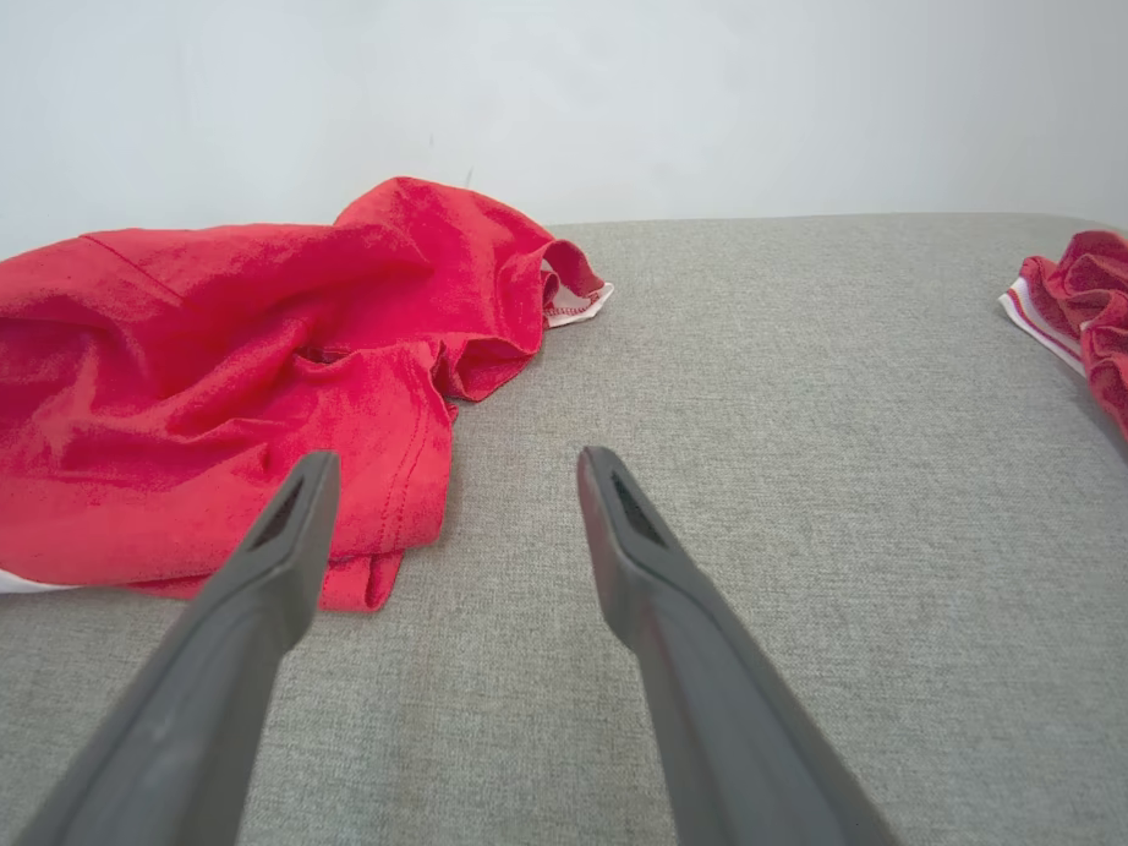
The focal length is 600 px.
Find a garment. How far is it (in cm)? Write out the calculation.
Location: (56, 440)
Endpoints: (174, 595), (186, 230)
Apparent size = √((186 − 174)² + (595 − 230)²) = 365 px
Real size ≈ 13.5 cm
Depth = focal length × real size / apparent size = 600 × 13.5 / 365 = 22.2 cm
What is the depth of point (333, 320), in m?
0.261
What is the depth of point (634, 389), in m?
0.247
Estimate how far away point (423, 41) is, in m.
0.515
